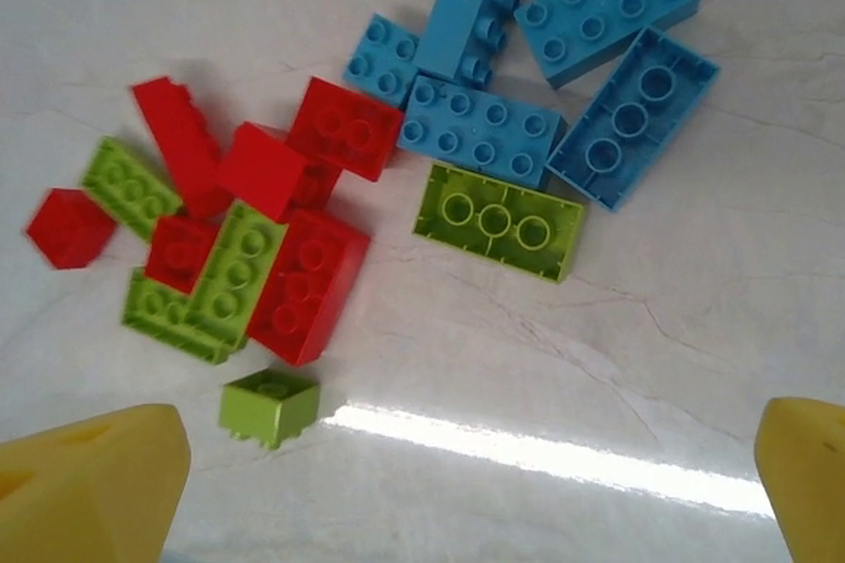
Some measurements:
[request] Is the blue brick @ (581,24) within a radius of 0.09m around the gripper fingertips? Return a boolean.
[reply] False
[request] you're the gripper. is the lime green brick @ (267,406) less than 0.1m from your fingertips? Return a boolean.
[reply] False
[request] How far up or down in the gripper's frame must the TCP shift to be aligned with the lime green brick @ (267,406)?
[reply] Down by 0.110m
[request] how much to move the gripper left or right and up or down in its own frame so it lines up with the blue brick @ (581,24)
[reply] Right by 0.043m / up by 0.042m
